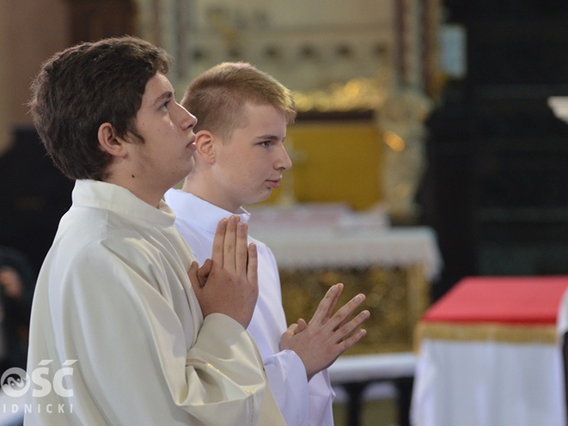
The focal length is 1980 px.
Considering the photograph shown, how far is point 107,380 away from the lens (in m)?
3.03

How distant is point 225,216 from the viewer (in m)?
4.12

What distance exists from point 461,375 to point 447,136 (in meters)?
11.2

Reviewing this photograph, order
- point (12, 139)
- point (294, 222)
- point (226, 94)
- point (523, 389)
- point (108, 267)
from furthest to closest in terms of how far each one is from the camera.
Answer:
point (12, 139) > point (294, 222) > point (523, 389) > point (226, 94) > point (108, 267)

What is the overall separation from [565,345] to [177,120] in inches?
99.0

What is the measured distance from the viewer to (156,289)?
315cm

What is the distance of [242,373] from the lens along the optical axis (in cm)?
327

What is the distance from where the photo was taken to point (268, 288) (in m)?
4.25

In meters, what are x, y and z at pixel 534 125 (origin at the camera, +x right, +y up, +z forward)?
(2.32, 0.80, 18.25)

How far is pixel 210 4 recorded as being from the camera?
718 inches

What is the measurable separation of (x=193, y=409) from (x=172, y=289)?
0.88 feet

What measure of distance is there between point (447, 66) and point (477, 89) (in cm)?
43

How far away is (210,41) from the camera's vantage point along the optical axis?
18.2 meters

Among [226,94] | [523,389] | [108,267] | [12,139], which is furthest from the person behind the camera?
[12,139]

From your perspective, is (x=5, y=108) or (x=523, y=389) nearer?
(x=523, y=389)

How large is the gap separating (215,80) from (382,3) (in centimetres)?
1373

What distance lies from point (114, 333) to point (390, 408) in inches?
391

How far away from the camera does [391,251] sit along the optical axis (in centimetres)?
1513

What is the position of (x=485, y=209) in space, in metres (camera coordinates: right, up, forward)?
(1.87, 0.03, 18.35)

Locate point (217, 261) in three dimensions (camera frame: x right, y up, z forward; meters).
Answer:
(-0.12, -0.08, 3.44)

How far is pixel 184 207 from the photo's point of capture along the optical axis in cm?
420

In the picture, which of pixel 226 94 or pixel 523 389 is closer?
pixel 226 94

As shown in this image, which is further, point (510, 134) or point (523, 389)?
point (510, 134)
